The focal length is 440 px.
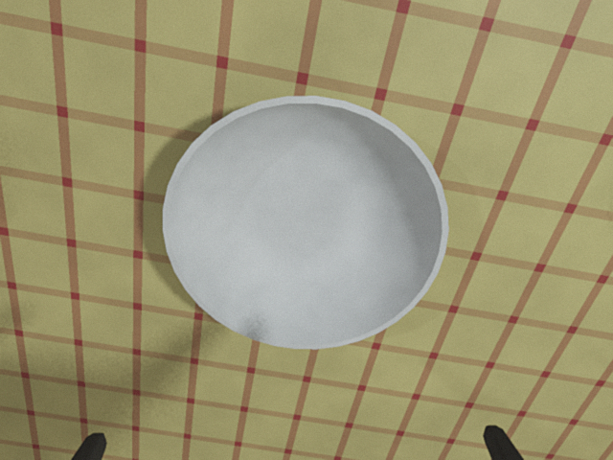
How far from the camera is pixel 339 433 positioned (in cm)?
33.3

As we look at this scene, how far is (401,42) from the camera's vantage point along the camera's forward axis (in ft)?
0.680

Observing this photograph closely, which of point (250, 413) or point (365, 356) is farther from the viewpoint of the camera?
point (250, 413)

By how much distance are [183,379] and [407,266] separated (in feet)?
0.597

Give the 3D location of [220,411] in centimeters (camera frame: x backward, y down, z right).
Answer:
(-32.6, 13.4, -6.3)

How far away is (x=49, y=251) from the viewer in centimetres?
26.6

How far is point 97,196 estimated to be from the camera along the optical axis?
249mm

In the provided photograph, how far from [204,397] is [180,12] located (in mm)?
250

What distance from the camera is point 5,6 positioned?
0.205 m

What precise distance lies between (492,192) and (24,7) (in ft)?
0.817

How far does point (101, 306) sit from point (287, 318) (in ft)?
0.410

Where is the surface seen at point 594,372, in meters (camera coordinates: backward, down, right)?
(-0.298, 0.096, 0.194)

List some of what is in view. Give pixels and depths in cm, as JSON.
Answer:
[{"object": "bowl", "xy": [306, 222], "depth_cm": 24.8}]

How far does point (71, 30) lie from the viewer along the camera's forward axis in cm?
20.9

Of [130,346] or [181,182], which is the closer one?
[181,182]

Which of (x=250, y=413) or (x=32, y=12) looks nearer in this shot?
(x=32, y=12)

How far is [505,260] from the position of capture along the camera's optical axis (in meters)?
0.260

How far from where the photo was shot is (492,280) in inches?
10.49
